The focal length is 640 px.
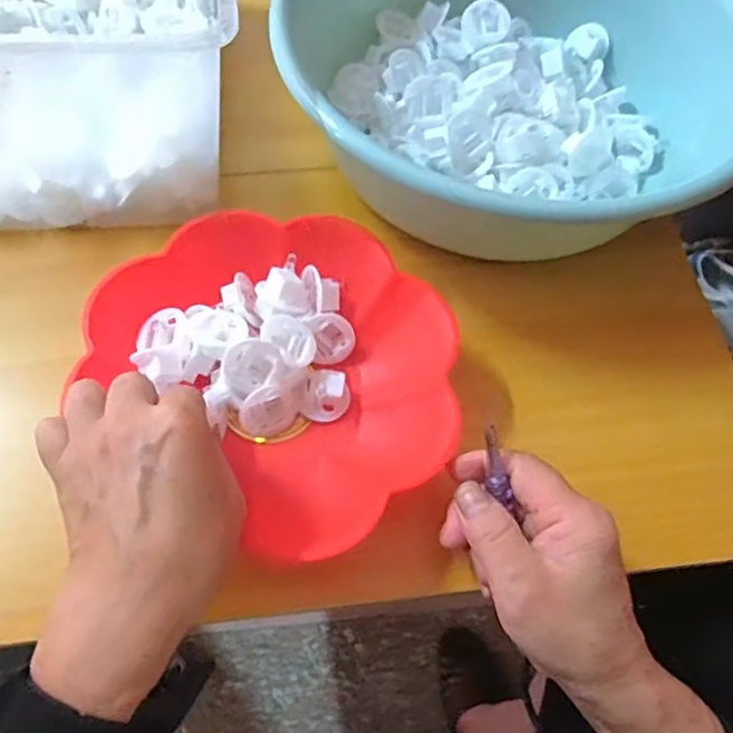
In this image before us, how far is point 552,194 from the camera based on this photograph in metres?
0.43

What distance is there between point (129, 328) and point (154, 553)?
0.16 metres

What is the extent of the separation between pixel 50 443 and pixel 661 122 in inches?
17.91

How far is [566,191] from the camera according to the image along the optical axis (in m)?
0.45

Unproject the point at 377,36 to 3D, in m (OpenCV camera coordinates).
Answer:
(0.006, -0.243, 0.495)

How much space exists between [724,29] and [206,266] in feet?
1.17

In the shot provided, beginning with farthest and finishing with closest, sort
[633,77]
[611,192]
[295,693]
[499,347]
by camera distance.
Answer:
[295,693], [633,77], [611,192], [499,347]

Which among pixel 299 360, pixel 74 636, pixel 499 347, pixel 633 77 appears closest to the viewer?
pixel 74 636

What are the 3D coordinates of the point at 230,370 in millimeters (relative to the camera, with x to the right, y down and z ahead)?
(-76, 3, 349)

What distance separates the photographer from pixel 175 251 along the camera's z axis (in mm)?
367

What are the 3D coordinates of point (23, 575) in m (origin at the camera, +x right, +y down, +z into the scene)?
(-0.187, 0.114, 0.331)

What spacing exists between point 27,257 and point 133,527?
0.25 meters

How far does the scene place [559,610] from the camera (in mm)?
271

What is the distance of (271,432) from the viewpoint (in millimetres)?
362

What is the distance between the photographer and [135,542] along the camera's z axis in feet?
0.79

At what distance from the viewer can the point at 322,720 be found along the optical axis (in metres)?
0.77

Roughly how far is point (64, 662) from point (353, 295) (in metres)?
0.25

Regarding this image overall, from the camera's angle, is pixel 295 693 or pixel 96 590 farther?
pixel 295 693

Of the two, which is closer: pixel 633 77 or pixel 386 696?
pixel 633 77

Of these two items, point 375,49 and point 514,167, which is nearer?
point 514,167

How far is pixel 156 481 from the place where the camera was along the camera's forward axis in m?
0.25

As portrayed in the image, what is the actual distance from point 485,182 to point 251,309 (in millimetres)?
182

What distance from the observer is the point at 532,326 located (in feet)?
1.38
